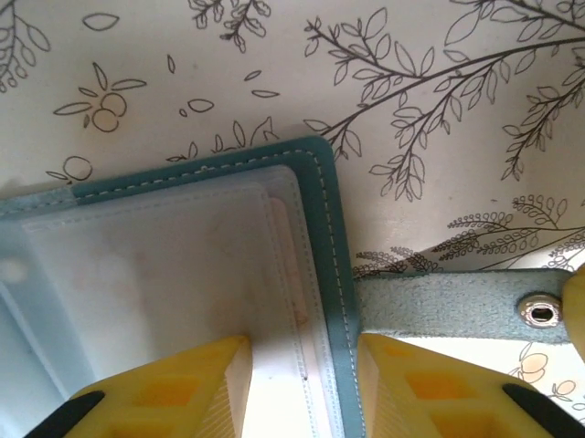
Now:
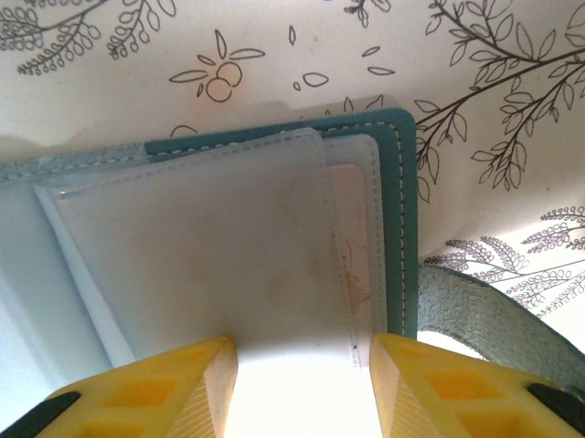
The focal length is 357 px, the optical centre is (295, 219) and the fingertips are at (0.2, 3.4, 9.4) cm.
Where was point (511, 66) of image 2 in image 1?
[395, 82]
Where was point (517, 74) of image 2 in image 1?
[403, 90]
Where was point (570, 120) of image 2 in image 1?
[462, 131]
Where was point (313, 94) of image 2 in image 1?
[201, 119]
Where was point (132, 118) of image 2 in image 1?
[22, 151]
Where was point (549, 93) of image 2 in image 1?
[437, 107]
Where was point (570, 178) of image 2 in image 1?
[472, 186]
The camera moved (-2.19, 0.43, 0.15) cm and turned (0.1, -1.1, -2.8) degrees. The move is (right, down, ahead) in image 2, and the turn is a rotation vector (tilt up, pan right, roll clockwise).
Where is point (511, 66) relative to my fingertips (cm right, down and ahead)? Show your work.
Same point in image 1: (395, 82)
Lens distortion: small
Without the rotation = (395, 82) rotated by (-0.1, 1.1, 2.8) degrees = (409, 87)
Shift in x = 409 - 511 = -102 px
Pixels from centre = 409 - 295 = 114 px
Depth = (focal length × move right - pixels from centre × move ahead) / shift = (357 × (-2.19) - 114 × 0.15) / (-102) = (-781.83 - 17.1) / (-102) = -798.93 / (-102) = 7.8 cm
Right of the camera = (x - centre x) × depth / focal length = (511 - 295) × 7.8 / 357 = 4.7 cm
Down from the camera = (y - centre y) × depth / focal length = (66 - 219) × 7.8 / 357 = -3.3 cm
Offset = (right, down, depth) - fingertips = (4.7, -3.3, 7.8) - (0.2, 3.4, 9.4) = (4.5, -6.7, -1.6) cm
Between the fingers? no
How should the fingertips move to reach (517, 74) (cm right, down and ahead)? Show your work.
Same point in image 1: (403, 90)
Lens distortion: small
Without the rotation = (403, 90) rotated by (-0.1, 1.1, 2.8) degrees = (417, 96)
Shift in x = 417 - 517 = -100 px
Pixels from centre = 417 - 295 = 122 px
Depth = (focal length × move right - pixels from centre × move ahead) / shift = (357 × (-2.19) - 122 × 0.15) / (-100) = (-781.83 - 18.3) / (-100) = -800.13 / (-100) = 8.0 cm
Right of the camera = (x - centre x) × depth / focal length = (517 - 295) × 8.0 / 357 = 5.0 cm
Down from the camera = (y - centre y) × depth / focal length = (74 - 219) × 8.0 / 357 = -3.2 cm
Offset = (right, down, depth) - fingertips = (5.0, -3.2, 8.0) - (0.2, 3.4, 9.4) = (4.8, -6.6, -1.4) cm
Between the fingers? no
